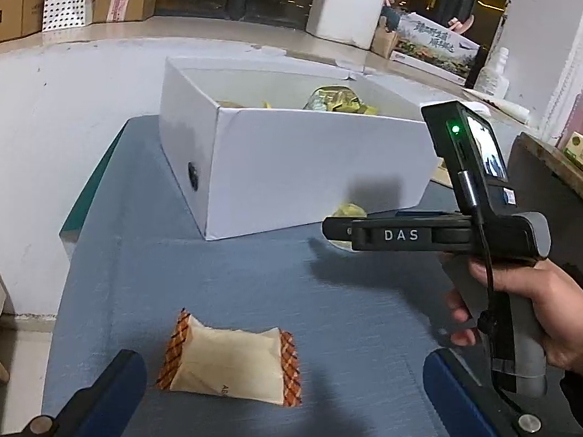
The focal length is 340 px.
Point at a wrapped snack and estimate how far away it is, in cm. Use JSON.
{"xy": [231, 365], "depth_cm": 19.0}
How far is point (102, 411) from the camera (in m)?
0.073
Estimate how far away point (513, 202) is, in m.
0.200
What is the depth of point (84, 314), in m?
0.202
